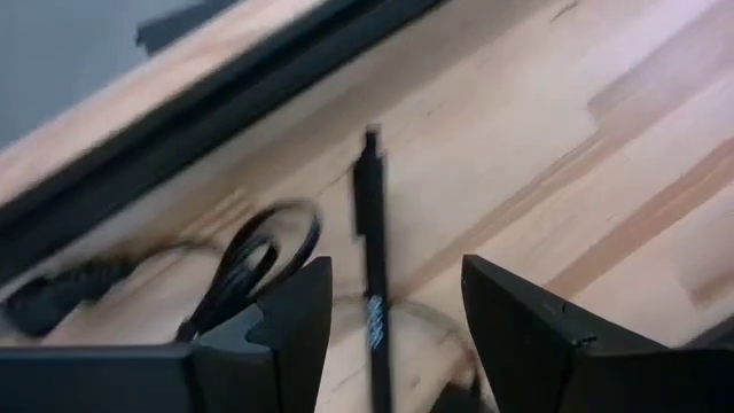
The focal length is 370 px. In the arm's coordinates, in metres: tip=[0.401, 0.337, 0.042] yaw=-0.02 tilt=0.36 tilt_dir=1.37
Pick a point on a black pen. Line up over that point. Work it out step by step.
Black pen: at (368, 171)
Spot straight below the gripper: (387, 257)
Error right in the picture ≈ -0.008 m
Error up in the picture ≈ 0.035 m
Picture right, in the arm's axes = (cos(yaw), sin(yaw)) = (cos(-0.02), sin(-0.02)) = (1.000, -0.020)
Picture up, in the arm's axes = (-sin(yaw), cos(yaw)) = (0.020, 1.000)
Move = error right · picture right + error up · picture up = -0.008 · (1.000, -0.020) + 0.035 · (0.020, 1.000) = (-0.007, 0.035) m
Target = tip + move = (0.401, 0.337) + (-0.007, 0.035) = (0.394, 0.372) m
Length of the move = √((-0.007)² + 0.035²) = 0.036 m
Lined up already (within 0.02 m)? 0.036 ≥ 0.02, so no
